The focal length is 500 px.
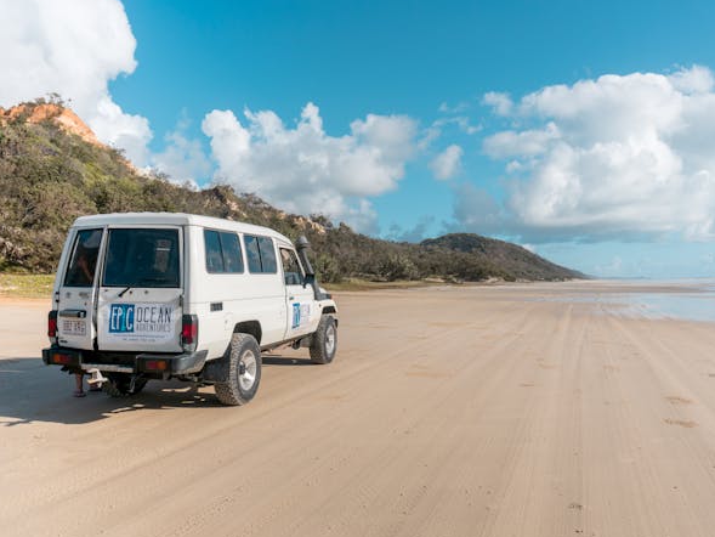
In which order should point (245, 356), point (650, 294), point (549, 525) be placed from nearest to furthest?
point (549, 525) < point (245, 356) < point (650, 294)

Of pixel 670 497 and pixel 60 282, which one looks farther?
pixel 60 282

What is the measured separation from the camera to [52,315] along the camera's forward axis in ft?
19.8

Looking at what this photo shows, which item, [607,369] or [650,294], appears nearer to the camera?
[607,369]

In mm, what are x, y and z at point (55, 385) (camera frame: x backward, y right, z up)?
(-7770, -4772, -1850)

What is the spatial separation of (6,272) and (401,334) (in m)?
28.7

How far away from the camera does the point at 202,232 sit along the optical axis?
607cm

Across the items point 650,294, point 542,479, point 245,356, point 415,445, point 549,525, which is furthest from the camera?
point 650,294

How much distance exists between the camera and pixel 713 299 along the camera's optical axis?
33.4 metres

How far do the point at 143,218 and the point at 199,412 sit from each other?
258 cm

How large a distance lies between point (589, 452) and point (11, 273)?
35.1 meters

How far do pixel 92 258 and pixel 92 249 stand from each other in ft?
0.36

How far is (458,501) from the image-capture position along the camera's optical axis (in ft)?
13.2

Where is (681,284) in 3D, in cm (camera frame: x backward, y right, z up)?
(-7134, 4473, -227)

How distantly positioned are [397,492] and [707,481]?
8.93ft

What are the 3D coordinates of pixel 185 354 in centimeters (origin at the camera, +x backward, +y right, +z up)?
(-572, -199, -99)

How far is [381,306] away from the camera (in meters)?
25.9

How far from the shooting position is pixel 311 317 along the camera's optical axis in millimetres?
9215

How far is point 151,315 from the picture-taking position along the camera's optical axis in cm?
574

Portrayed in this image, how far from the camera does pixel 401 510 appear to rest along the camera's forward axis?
3.82m

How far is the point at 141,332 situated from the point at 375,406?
10.4 ft

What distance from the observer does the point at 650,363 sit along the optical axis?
10163 millimetres
